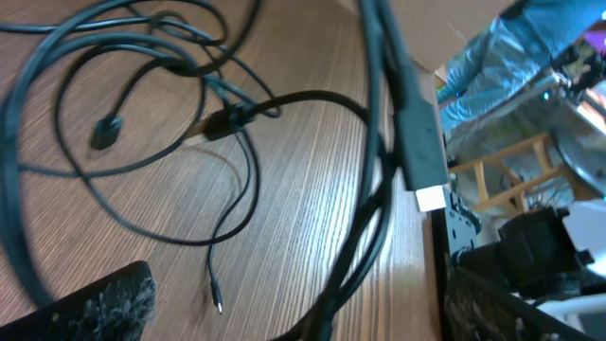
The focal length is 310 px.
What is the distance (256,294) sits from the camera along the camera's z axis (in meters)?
0.285

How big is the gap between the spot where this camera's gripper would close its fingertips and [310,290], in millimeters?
238

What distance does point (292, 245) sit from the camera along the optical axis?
1.082 feet

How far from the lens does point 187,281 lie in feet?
0.855

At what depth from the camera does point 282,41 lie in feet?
1.649

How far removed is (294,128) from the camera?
41.8 cm

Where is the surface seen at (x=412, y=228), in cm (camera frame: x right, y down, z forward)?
(15.9, 8.3, 44.6)

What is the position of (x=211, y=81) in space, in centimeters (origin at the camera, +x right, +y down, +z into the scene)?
(-11.4, -11.1, 37.9)

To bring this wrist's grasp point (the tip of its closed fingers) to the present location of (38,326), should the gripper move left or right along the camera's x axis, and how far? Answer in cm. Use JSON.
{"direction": "left", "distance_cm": 4.8}

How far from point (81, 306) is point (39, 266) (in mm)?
210

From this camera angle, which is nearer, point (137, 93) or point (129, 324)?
point (129, 324)

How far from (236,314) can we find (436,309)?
269mm

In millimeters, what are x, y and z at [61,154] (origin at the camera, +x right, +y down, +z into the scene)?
(-205, -14, 257)

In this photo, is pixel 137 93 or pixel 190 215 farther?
pixel 137 93

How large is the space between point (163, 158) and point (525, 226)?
0.390 metres

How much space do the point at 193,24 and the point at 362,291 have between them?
406mm

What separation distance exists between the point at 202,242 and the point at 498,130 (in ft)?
8.591

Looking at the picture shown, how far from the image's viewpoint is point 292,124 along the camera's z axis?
0.419 meters

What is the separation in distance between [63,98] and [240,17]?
0.944 ft

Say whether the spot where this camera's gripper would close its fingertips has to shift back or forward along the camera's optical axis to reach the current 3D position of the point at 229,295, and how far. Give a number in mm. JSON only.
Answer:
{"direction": "forward", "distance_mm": 178}

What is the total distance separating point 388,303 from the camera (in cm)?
36.0

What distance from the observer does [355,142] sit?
0.474 m

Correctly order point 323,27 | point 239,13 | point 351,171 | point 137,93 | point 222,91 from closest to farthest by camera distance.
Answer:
1. point 137,93
2. point 222,91
3. point 351,171
4. point 239,13
5. point 323,27

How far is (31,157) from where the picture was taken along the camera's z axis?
0.803ft

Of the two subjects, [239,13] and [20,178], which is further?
[239,13]

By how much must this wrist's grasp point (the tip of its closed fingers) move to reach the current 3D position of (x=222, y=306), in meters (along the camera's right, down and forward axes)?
(-0.069, 0.084, 0.171)

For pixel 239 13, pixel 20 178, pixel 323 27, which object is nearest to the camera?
pixel 20 178
